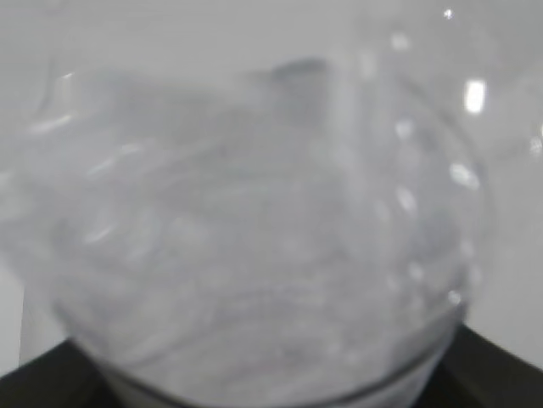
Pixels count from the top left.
Checking: how far is the spot at (7,282) from my camera right now? -> Around 0.389 m.
Estimate the distance from the camera to the spot at (6,345). -> Close to 0.371 m.
Depth reading at the spot at (516,45)? -> Approximately 0.317 m.
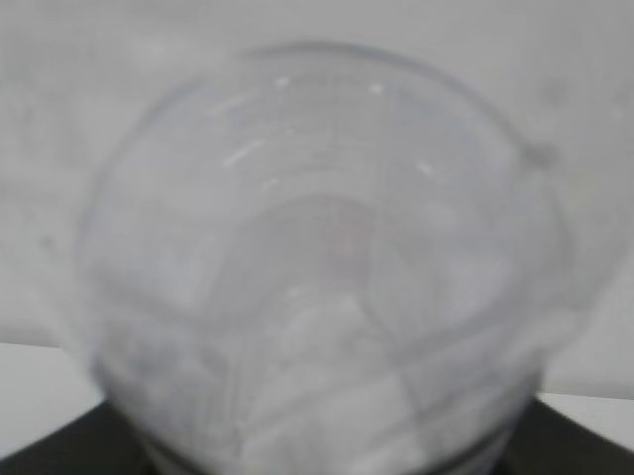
Checking: how far is the spot at (576,409) from my camera right now? -> Around 0.370 m.
Estimate the distance from the camera to the spot at (615,409). -> Close to 0.369 m.
Depth reading at the spot at (558,359)? -> Approximately 0.398 m.
